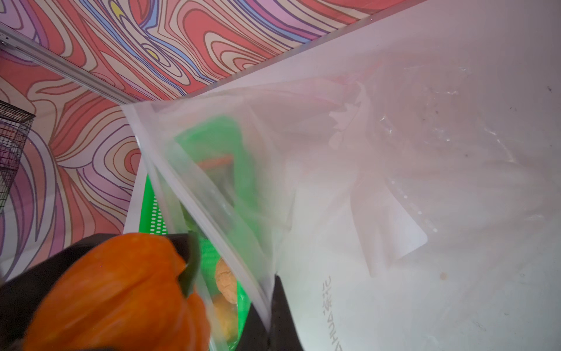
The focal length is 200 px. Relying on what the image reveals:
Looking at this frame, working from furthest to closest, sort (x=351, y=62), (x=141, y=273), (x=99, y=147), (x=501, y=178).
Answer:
(x=99, y=147) > (x=351, y=62) > (x=501, y=178) > (x=141, y=273)

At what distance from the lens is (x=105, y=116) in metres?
0.625

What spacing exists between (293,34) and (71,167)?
2.344 ft

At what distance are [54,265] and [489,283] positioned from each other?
0.377m

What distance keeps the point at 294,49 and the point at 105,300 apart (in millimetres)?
505

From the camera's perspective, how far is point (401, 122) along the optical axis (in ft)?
0.980

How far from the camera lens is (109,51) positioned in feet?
1.675

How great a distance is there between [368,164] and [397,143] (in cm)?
4.7

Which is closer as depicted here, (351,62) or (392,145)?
(392,145)

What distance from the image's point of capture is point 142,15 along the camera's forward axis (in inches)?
16.39

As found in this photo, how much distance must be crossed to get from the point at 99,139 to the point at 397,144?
82.8cm

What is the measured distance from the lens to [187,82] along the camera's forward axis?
0.596m

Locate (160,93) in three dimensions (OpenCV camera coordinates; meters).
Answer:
(-0.416, -0.264, 0.654)

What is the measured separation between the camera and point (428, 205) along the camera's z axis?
0.259 m

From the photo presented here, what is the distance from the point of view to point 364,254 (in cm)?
27.9

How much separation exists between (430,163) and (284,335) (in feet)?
0.958

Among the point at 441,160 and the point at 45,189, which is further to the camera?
the point at 45,189

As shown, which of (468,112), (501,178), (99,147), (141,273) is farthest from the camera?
(99,147)

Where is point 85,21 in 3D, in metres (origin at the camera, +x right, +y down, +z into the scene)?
(-0.459, -0.341, 0.434)

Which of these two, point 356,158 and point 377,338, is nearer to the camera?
point 377,338

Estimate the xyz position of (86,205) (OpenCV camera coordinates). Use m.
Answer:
(-0.602, 0.088, 0.573)

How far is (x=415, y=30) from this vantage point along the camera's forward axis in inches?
12.78

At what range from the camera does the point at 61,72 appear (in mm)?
537
